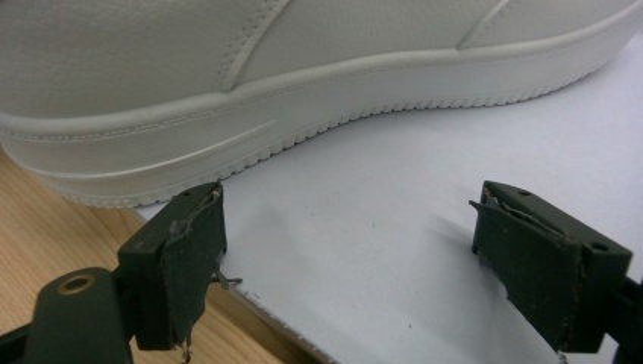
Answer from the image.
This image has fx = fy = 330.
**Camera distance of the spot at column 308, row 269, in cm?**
approx. 10.0cm

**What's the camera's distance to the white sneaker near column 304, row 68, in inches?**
approx. 3.9in

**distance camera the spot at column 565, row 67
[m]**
approx. 0.136m

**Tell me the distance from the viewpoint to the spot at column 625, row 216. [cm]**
approx. 10.9cm

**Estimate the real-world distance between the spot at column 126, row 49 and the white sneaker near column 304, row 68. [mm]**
approx. 47mm

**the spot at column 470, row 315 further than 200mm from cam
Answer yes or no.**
no

